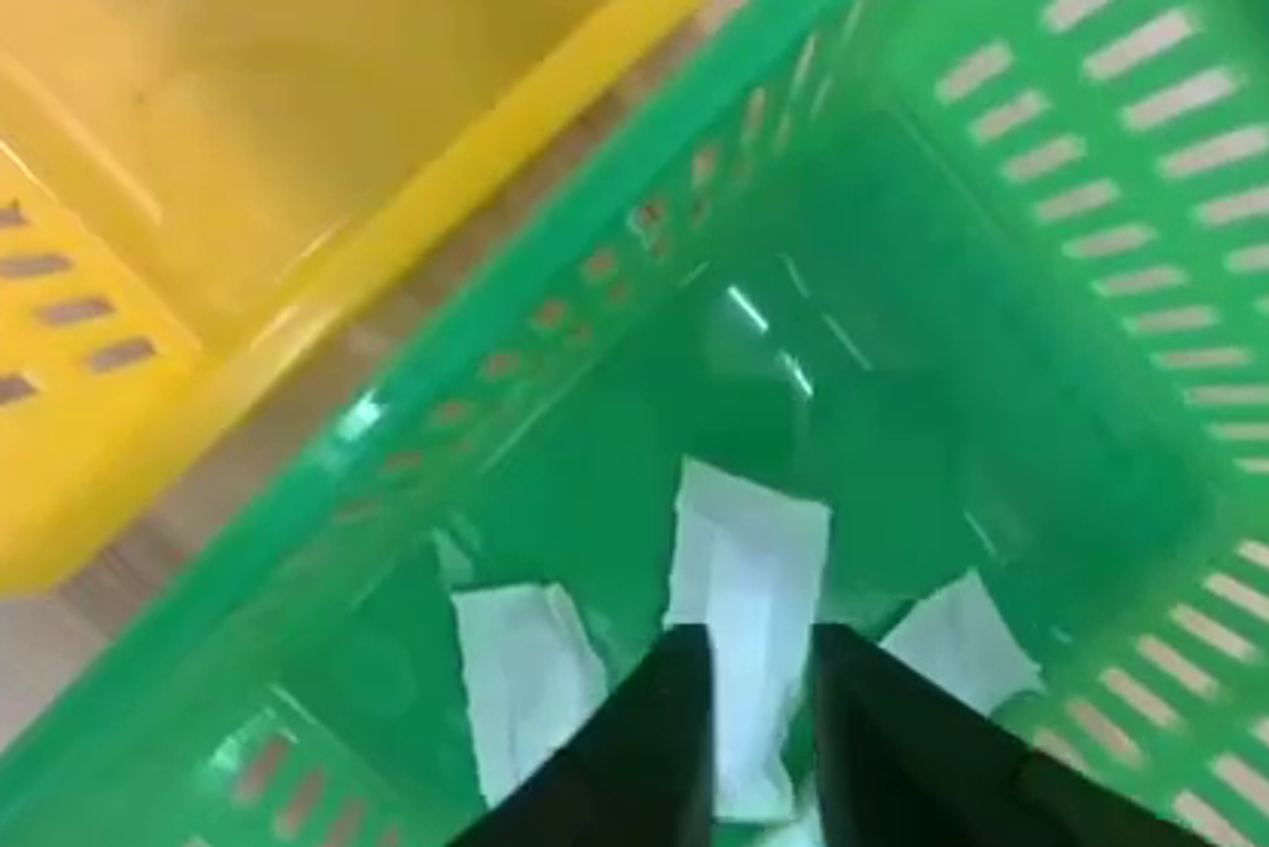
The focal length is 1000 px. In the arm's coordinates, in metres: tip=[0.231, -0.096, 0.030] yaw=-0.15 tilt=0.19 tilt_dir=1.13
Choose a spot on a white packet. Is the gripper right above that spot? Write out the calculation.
White packet: at (744, 622)
Spot straight below the gripper: (744, 589)
Gap right in the image ~ 0.000 m
Gap up in the image ~ -0.005 m
Image right, in the arm's axes = (cos(yaw), sin(yaw)) = (cos(-0.15), sin(-0.15)) = (0.989, -0.149)
Image up, in the arm's axes = (-sin(yaw), cos(yaw)) = (0.149, 0.989)
Move = gap right * image right + gap up * image up = 0.000 * (0.989, -0.149) + (-0.005) * (0.149, 0.989) = (-0.001, -0.005) m
Goal = tip + move = (0.231, -0.096) + (-0.001, -0.005) = (0.230, -0.101) m
Length of the move = sqrt((-0.001)**2 + (-0.005)**2) = 0.005 m
Lined up (within 0.02 m)? 0.005 < 0.02, so yes
